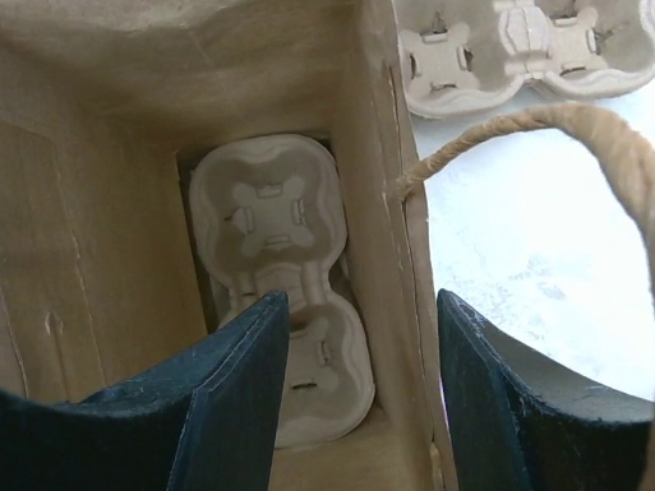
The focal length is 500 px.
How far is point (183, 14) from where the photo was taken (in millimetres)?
189

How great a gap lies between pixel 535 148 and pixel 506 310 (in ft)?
0.448

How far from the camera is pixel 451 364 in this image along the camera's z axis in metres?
0.121

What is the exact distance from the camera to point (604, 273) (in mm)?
402

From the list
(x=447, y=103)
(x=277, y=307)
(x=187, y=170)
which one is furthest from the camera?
(x=187, y=170)

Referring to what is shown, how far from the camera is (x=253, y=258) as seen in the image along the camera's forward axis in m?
0.375

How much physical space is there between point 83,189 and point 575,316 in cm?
36.6

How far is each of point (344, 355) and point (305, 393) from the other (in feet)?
0.132

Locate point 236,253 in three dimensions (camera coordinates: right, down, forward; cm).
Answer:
(-6.6, 0.6, 37.6)

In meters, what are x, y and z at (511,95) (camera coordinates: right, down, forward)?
(0.130, -0.107, 0.345)

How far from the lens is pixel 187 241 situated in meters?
0.370

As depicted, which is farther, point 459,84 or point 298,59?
point 459,84

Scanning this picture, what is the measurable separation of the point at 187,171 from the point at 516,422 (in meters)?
0.345

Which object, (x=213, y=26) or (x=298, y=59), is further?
(x=298, y=59)

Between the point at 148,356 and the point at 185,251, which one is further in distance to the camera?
the point at 185,251

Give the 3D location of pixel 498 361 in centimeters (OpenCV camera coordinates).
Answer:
(3.1, 2.1, 8.9)

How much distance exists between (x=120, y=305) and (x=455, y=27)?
312mm

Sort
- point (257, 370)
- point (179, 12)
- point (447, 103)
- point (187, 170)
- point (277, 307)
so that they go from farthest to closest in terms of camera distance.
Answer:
point (187, 170), point (447, 103), point (179, 12), point (277, 307), point (257, 370)

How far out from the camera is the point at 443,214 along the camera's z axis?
1.317 feet

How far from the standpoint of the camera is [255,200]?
1.229 feet

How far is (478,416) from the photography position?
0.303ft

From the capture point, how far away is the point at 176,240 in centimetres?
35.1
